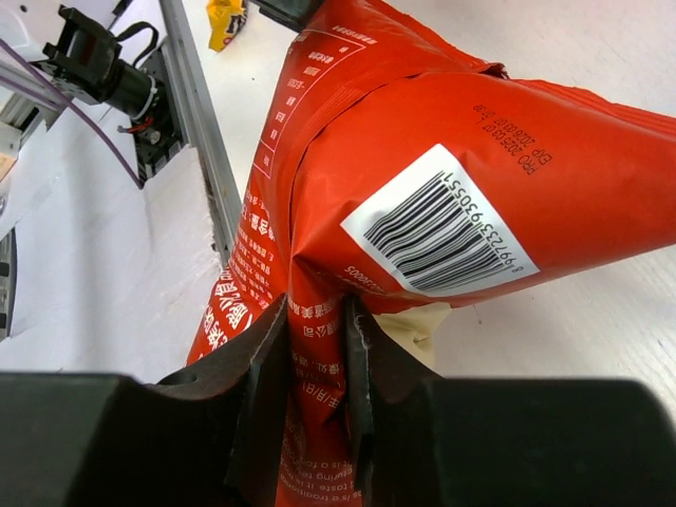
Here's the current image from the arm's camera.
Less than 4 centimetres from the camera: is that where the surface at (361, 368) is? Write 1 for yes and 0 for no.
0
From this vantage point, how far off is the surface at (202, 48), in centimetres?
The depth is 55.9 centimetres.
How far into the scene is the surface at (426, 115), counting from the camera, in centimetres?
It's about 10.4 centimetres away.
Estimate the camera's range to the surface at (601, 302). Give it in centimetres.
Around 23.2 centimetres.
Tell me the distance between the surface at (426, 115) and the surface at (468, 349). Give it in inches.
About 7.8 inches, straight-line.
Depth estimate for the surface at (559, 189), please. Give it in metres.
Estimated at 0.095 metres.
